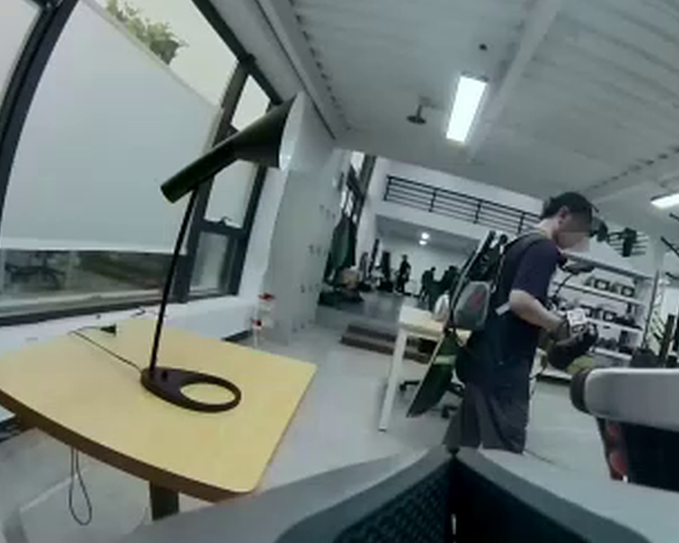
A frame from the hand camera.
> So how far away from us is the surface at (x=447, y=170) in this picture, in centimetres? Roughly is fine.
443 cm
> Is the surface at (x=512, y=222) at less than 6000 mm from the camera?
yes
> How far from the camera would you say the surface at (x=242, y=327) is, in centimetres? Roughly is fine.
355 cm
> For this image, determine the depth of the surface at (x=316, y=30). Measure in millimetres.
2668 mm
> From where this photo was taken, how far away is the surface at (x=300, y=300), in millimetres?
3828 mm
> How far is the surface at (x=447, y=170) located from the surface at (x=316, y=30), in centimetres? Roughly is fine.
258 cm
